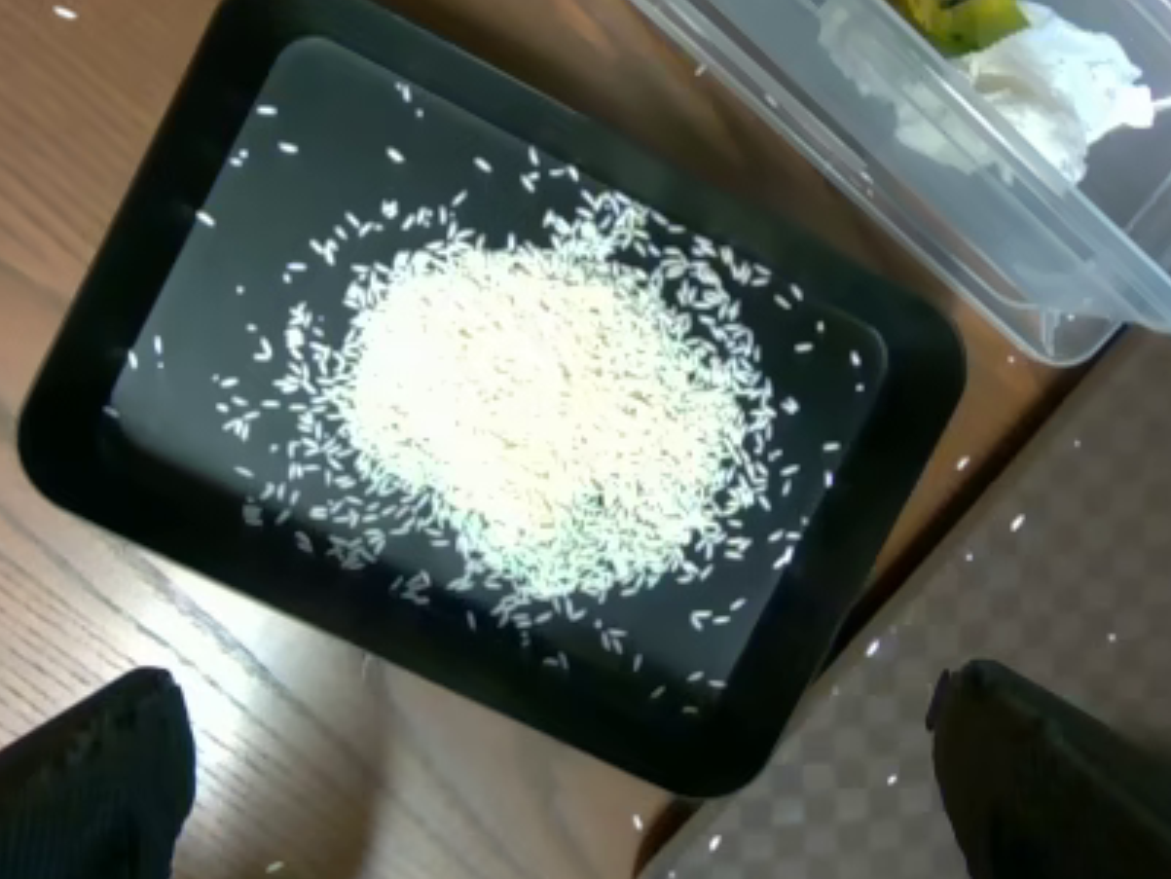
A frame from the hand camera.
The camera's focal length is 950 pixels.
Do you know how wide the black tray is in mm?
199 millimeters
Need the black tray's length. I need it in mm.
281 millimeters
